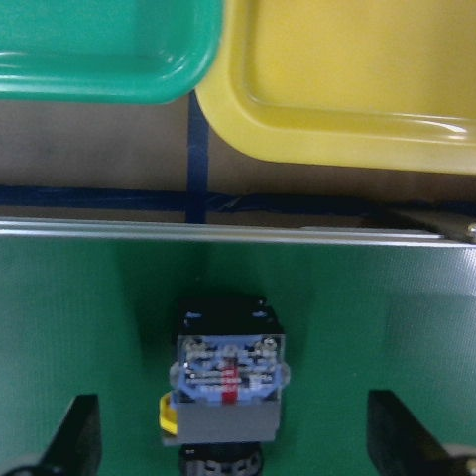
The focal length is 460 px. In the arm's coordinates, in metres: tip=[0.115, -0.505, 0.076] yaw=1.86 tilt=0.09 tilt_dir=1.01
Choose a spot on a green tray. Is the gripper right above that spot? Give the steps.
Green tray: at (60, 50)
Going straight down, the gripper lands at: (230, 404)
Gap right in the image ≈ -0.063 m
Gap up in the image ≈ 0.131 m
Image right, in the arm's axes = (cos(yaw), sin(yaw)) = (cos(1.86), sin(1.86)) = (-0.285, 0.958)
Image up, in the arm's axes = (-sin(yaw), cos(yaw)) = (-0.958, -0.285)
Move = gap right · image right + gap up · image up = -0.063 · (-0.285, 0.958) + 0.131 · (-0.958, -0.285) = (-0.108, -0.098) m
New position = tip + move = (0.115, -0.505) + (-0.108, -0.098) = (0.007, -0.603) m
Distance to move = √((-0.108)² + (-0.098)²) = 0.146 m
Lined up (within 0.02 m)? 0.146 ≥ 0.02, so no
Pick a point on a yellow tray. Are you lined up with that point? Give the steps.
Yellow tray: at (356, 83)
Going straight down, the gripper lands at: (230, 404)
Gap right in the image ≈ 0.069 m
Gap up in the image ≈ 0.116 m
Image right, in the arm's axes = (cos(yaw), sin(yaw)) = (cos(1.86), sin(1.86)) = (-0.285, 0.958)
Image up, in the arm's axes = (-sin(yaw), cos(yaw)) = (-0.958, -0.285)
Move = gap right · image right + gap up · image up = 0.069 · (-0.285, 0.958) + 0.116 · (-0.958, -0.285) = (-0.131, 0.033) m
New position = tip + move = (0.115, -0.505) + (-0.131, 0.033) = (-0.016, -0.472) m
Distance to move = √((-0.131)² + 0.033²) = 0.135 m
Lined up (within 0.02 m)? 0.135 ≥ 0.02, so no
